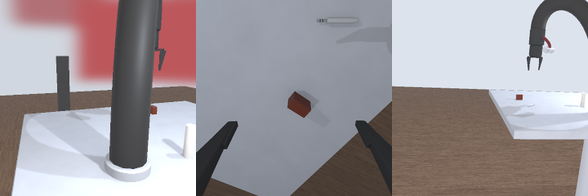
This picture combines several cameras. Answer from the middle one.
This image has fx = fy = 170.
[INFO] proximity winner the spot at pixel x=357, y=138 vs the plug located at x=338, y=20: The plug located at x=338, y=20.
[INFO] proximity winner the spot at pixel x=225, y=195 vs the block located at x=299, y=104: The block located at x=299, y=104.
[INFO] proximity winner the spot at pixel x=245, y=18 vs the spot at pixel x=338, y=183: The spot at pixel x=245, y=18.
